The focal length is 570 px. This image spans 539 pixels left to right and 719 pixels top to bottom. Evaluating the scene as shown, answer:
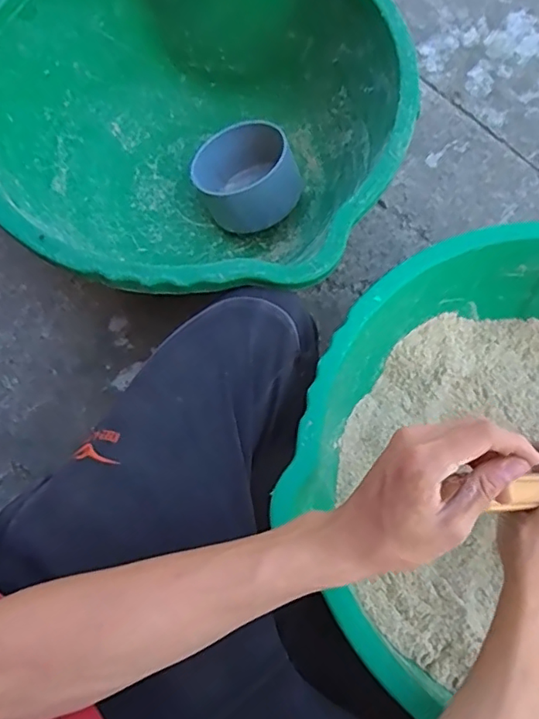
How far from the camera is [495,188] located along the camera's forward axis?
30.10 inches

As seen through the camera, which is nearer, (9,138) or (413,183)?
(9,138)

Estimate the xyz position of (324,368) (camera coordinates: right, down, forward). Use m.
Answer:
(0.047, 0.008, 0.478)

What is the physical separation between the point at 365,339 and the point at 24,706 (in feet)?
1.228

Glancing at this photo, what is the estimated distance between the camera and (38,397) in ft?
2.235

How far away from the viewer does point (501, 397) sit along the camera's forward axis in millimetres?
586

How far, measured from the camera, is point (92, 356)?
0.697m

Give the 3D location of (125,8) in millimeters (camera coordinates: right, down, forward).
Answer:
(-173, -423, 719)

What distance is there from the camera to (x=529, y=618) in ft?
1.206

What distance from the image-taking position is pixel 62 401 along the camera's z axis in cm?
68.2

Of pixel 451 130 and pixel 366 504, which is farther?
pixel 451 130

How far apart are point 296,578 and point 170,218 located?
0.542 metres

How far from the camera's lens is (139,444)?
1.467 ft

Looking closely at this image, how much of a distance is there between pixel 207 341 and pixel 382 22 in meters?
0.398

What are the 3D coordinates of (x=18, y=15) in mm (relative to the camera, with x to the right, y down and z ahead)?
(-273, -374, 652)

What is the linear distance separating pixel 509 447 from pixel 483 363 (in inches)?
11.04

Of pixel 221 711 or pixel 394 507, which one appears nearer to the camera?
pixel 394 507

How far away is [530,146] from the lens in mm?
787

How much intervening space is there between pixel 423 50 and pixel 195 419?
2.291ft

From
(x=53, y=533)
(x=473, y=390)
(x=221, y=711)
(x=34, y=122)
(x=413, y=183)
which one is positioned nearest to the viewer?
(x=221, y=711)

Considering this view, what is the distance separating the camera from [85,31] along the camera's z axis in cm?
71.2

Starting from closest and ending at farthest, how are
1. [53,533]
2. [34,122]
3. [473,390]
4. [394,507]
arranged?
[394,507] → [53,533] → [473,390] → [34,122]

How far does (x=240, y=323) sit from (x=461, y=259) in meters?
0.212
